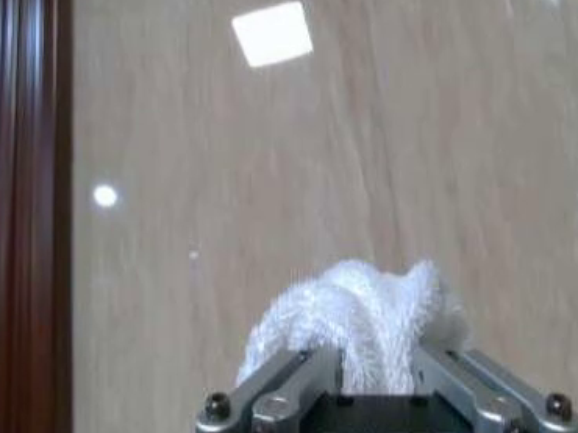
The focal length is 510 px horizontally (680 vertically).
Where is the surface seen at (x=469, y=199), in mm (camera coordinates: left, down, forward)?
(-140, -10, 380)

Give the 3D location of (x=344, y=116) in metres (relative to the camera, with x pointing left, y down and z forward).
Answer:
(-0.047, -0.062, 0.416)

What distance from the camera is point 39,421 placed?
36.8 centimetres

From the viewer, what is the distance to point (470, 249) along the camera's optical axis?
37.2cm

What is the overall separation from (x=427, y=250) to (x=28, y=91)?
302 mm

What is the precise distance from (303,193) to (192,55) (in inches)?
5.42

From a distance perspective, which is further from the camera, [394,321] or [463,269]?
[463,269]

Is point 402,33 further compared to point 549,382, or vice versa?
point 402,33

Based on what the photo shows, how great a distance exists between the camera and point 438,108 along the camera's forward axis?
400 millimetres

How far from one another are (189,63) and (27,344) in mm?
203

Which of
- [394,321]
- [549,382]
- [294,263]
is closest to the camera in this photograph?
[394,321]

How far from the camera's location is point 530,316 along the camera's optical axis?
0.35 meters

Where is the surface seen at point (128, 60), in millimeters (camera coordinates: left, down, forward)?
(134, -101, 448)

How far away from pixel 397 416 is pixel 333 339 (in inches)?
1.89

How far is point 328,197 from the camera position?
0.41 metres

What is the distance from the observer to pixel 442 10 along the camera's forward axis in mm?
418

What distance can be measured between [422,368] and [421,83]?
0.28 metres

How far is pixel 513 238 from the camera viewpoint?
36.7cm

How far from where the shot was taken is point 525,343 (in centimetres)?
35.1

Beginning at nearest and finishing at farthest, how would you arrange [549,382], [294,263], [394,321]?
1. [394,321]
2. [549,382]
3. [294,263]

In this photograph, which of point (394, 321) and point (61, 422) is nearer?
point (394, 321)

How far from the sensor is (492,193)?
0.38m

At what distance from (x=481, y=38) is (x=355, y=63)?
107 mm
